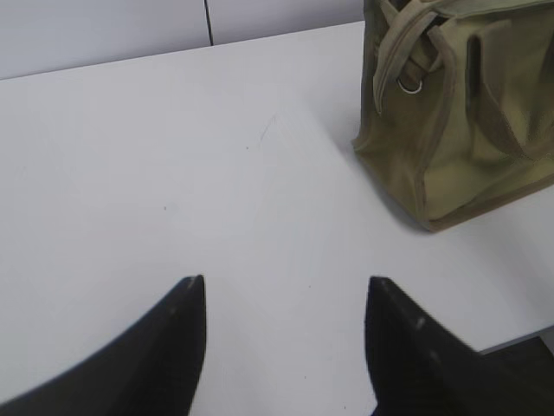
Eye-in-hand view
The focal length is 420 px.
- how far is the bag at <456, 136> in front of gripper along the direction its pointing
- approx. 0.258 m
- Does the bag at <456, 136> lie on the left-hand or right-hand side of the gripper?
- right
